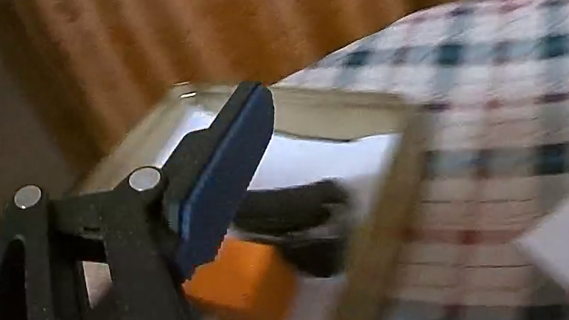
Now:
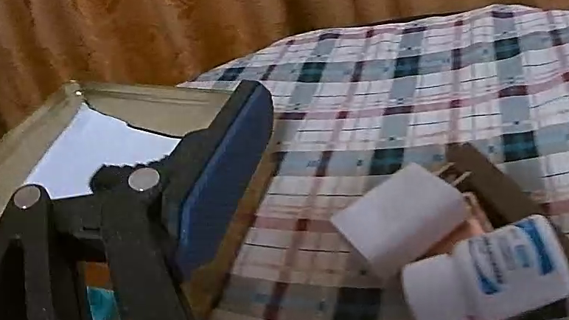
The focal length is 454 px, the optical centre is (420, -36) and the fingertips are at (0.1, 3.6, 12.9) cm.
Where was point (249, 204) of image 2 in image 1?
[396, 214]
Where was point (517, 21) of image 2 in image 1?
out of view
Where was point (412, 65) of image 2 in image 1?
[558, 45]
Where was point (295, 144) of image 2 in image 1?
[444, 140]
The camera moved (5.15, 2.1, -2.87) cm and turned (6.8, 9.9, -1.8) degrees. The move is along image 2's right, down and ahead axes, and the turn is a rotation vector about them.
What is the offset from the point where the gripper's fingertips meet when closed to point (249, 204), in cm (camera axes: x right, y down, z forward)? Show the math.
In image 1: (396, 214)
Lens distortion: too large to triangulate
Depth by eye ≈ 22.9 cm
Right of the camera ≈ -10.2 cm
Down from the camera ≈ 14.3 cm
From the fingertips = (right, down, depth) - fingertips = (-10.2, 14.3, 22.9) - (0.1, 3.6, 12.9) = (-10.3, 10.7, 10.0) cm
Between the fingers? no
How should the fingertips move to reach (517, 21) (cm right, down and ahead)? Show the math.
In image 1: out of view, so can't triangulate
Depth by eye ≈ 38.4 cm
Right of the camera ≈ 8.4 cm
Down from the camera ≈ 5.0 cm
From the fingertips = (right, down, depth) - fingertips = (8.4, 5.0, 38.4) - (0.1, 3.6, 12.9) = (8.3, 1.4, 25.5) cm
Between the fingers? no
